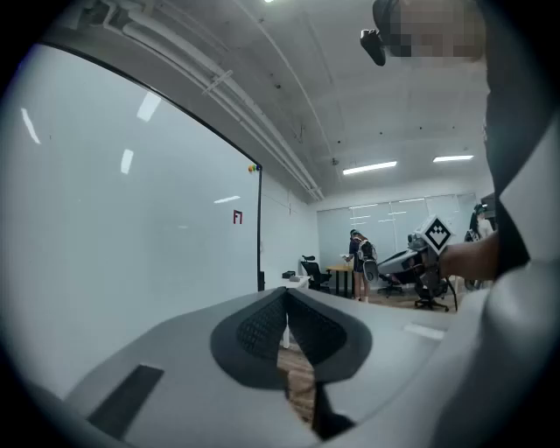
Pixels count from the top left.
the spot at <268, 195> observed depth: 237 cm.
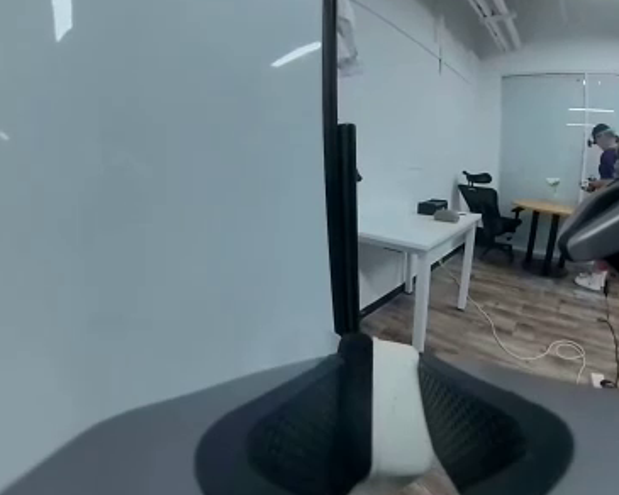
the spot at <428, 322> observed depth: 168 cm.
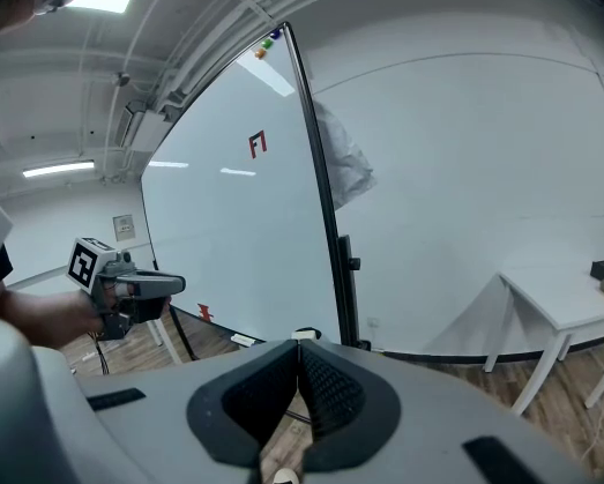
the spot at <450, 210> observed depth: 87 cm.
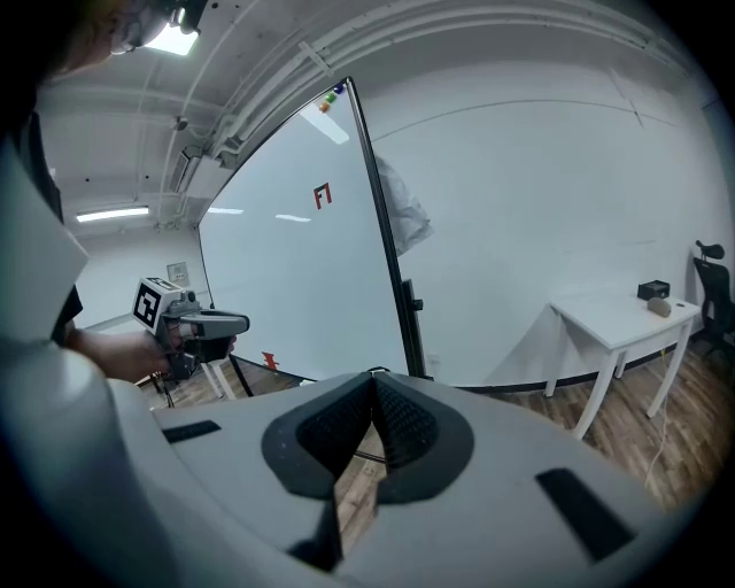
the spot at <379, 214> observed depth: 35 cm.
